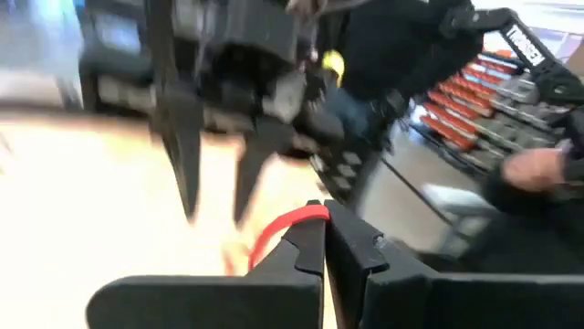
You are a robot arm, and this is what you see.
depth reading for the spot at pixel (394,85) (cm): 76.1
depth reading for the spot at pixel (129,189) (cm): 45.8
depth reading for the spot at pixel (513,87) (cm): 313.8
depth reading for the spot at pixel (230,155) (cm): 63.0
